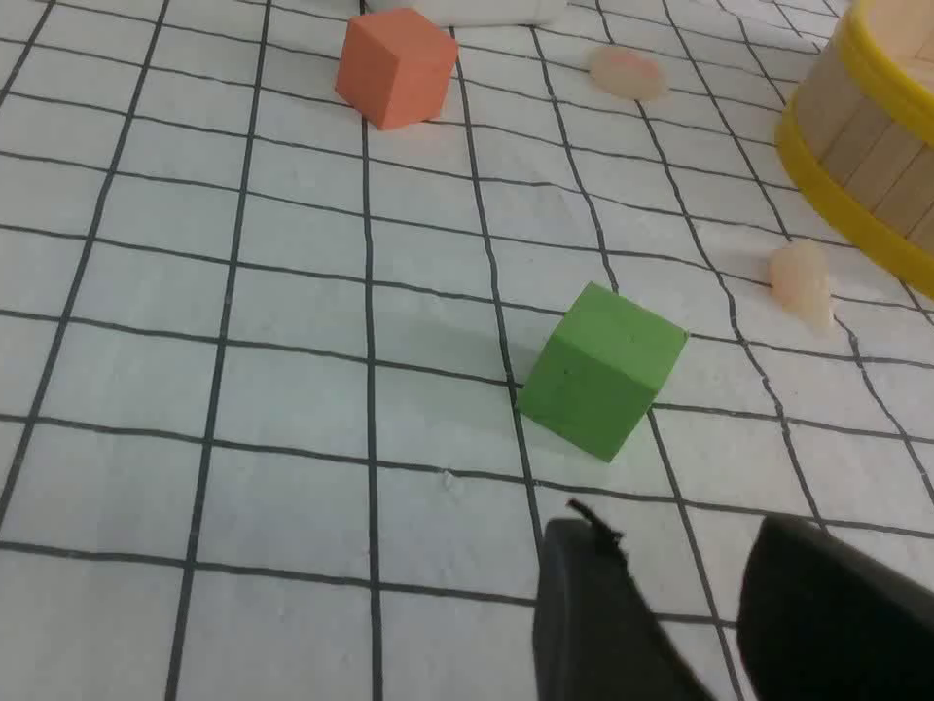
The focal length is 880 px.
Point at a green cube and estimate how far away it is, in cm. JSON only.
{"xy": [602, 370], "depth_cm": 25.5}
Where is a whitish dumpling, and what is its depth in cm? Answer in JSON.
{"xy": [800, 280], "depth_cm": 36.5}
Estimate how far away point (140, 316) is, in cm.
27.6
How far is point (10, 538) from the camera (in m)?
0.22
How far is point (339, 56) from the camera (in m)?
0.42
